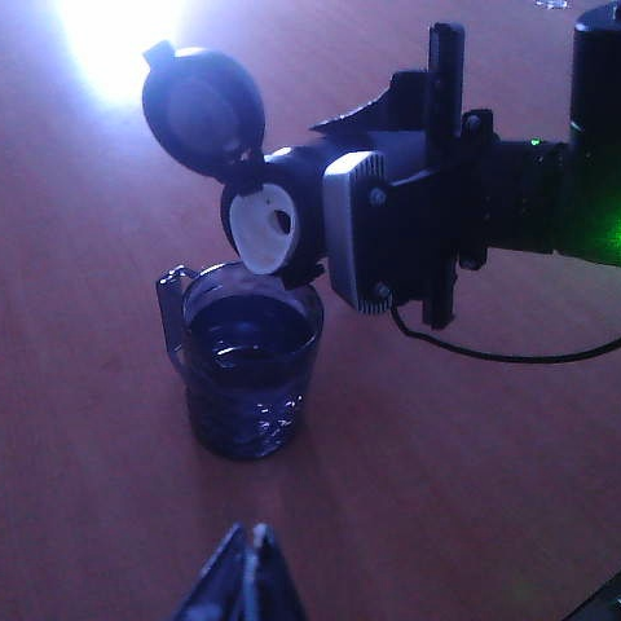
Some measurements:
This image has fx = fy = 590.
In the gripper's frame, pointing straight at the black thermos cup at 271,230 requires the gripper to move down.
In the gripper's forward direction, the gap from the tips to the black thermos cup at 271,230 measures 8.4 in.
